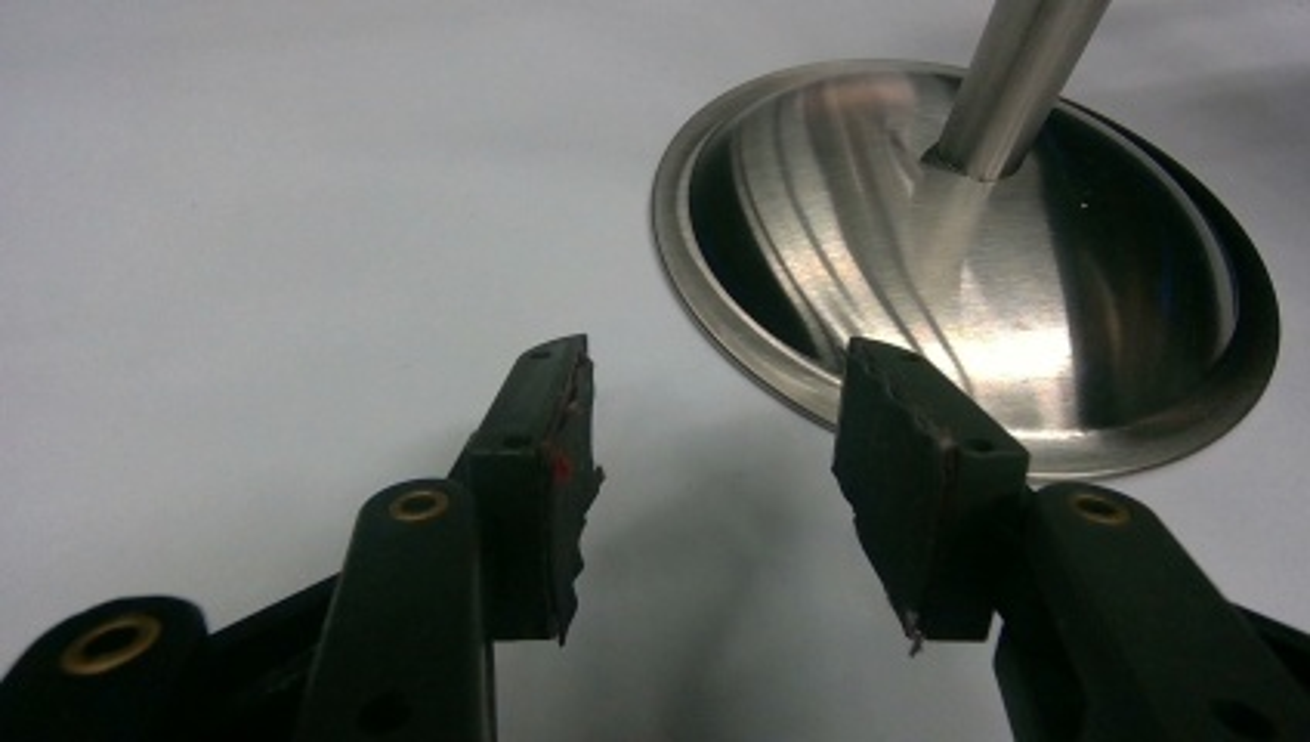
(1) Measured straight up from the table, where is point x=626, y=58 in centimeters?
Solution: 0.0
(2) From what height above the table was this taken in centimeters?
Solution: 10.8
